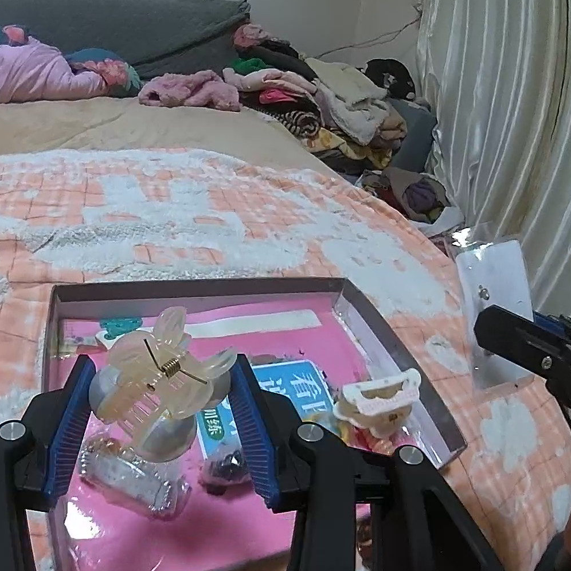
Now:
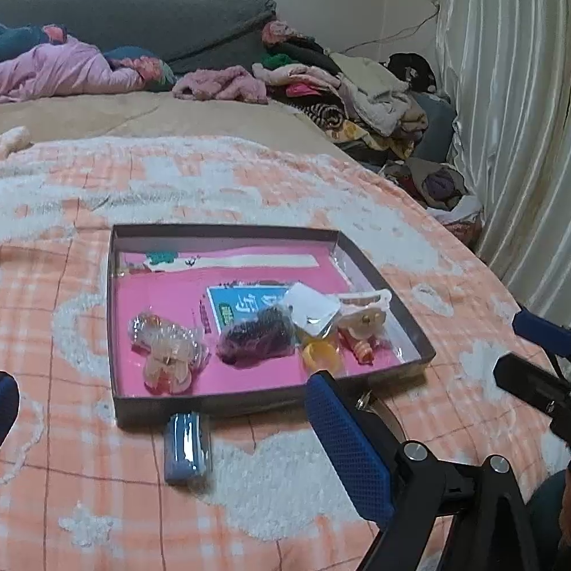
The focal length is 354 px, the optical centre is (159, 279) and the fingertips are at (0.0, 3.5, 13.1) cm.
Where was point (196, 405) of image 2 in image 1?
out of view
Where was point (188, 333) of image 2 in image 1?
[160, 471]
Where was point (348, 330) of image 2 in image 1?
[369, 430]
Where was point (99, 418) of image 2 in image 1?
out of view
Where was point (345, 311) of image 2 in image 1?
[368, 408]
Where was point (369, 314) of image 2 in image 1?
[397, 410]
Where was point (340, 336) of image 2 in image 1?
[356, 432]
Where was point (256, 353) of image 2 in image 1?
[253, 482]
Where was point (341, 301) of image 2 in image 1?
[363, 394]
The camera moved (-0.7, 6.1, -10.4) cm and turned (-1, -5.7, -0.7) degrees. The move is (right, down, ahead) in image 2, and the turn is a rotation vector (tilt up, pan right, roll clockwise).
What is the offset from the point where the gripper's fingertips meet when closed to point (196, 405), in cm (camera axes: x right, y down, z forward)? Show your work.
Same point in image 1: out of view, so can't triangulate
Estimated depth ~ 23.1 cm
Right of the camera ~ 2.6 cm
Down from the camera ~ 8.6 cm
Offset = (right, down, depth) - fingertips = (2.6, 8.6, 23.1) - (0.0, 3.5, 13.1) = (2.6, 5.1, 10.0) cm
Between the fingers? no
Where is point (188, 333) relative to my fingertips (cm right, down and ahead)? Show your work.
Same point in image 1: (160, 471)
Lens distortion: too large to triangulate
Estimated depth ~ 29.1 cm
Right of the camera = (x - centre x) * depth / focal length = (188 - 159) * 29.1 / 354 = 2.4 cm
Down from the camera = (y - centre y) * depth / focal length = (333 - 279) * 29.1 / 354 = 4.4 cm
Offset = (right, down, depth) - fingertips = (2.4, 4.4, 29.1) - (0.0, 3.5, 13.1) = (2.4, 0.9, 16.0) cm
Between the fingers? no
